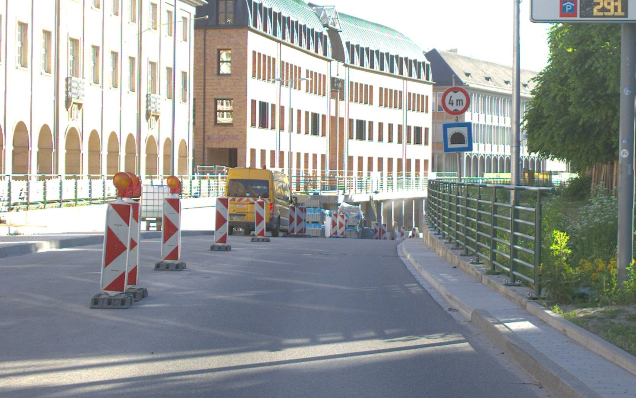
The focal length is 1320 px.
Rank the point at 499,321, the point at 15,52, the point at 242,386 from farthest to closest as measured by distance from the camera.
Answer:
the point at 15,52, the point at 499,321, the point at 242,386

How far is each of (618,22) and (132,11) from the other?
62210mm

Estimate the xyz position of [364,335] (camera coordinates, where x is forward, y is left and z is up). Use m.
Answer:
(13.18, -0.46, -1.35)

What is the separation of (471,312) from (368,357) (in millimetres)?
4045

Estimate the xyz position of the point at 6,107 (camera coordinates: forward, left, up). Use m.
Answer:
(56.36, 13.28, 3.86)

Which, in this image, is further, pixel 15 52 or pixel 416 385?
pixel 15 52

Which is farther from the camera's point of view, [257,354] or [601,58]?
[601,58]

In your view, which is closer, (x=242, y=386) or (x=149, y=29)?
(x=242, y=386)

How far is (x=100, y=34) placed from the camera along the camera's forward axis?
6842cm

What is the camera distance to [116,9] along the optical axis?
235 feet

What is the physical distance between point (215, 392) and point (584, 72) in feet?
103

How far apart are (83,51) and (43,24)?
6101 millimetres

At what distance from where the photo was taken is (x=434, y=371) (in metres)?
10.8

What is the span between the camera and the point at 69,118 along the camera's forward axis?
6448 centimetres

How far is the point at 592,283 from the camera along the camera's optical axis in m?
15.7

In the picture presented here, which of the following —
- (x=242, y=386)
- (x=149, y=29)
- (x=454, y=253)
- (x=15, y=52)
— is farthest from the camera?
(x=149, y=29)

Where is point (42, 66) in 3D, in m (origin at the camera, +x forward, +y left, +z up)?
(60.68, 12.67, 6.05)

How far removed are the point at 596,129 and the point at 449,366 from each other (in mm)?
38476

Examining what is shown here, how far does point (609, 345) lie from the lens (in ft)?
35.6

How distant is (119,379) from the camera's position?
32.1 ft

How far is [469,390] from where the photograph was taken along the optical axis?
9.73m

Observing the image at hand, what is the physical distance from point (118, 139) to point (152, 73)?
745 centimetres

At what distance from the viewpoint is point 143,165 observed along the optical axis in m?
78.1
